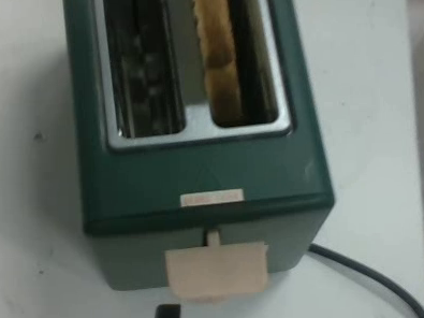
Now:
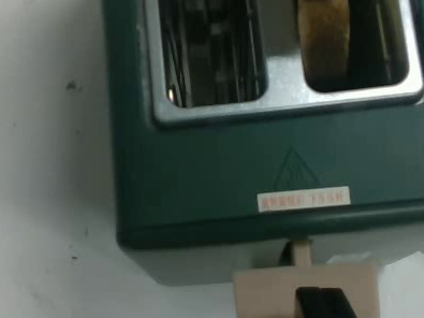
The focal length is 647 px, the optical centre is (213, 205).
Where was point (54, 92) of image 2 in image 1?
[24, 142]
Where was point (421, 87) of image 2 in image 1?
[288, 124]
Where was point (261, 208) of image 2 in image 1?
[183, 204]
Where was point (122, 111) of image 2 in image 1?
[86, 141]
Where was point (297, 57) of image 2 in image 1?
[206, 106]
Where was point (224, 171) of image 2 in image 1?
[158, 180]
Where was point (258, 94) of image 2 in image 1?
[180, 129]
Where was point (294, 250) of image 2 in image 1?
[208, 236]
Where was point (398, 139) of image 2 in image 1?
[274, 158]
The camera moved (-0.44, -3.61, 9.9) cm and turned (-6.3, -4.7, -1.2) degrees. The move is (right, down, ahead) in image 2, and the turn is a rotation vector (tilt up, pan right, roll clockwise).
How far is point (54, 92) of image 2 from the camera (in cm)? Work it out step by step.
Same point in image 1: (24, 142)
Lens distortion: small
With the camera's turn undone = (24, 142) rotated by (6.3, 4.7, 1.2) degrees = (80, 68)
Disparity in x = 80 − 54 = 26 px
Pixels from centre = 80 − 213 = -133 px
Depth = (focal length × move right − pixels from centre × move ahead) / disparity = (647 × (-0.44) − (-133) × 9.9) / 26 = (-284.68 − (-1316.7)) / 26 = 1032.02 / 26 = 39.7 cm
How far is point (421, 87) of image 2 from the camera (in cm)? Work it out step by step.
Same point in image 1: (288, 124)
Lens distortion: small
With the camera's turn undone = (288, 124) rotated by (6.3, 4.7, 1.2) degrees = (347, 51)
Disparity in x = 347 − 421 = -74 px
Pixels from centre = 347 − 213 = 134 px
Depth = (focal length × move right − pixels from centre × move ahead) / disparity = (647 × (-0.44) − 134 × 9.9) / (-74) = (-284.68 − 1326.6) / (-74) = -1611.28 / (-74) = 21.8 cm
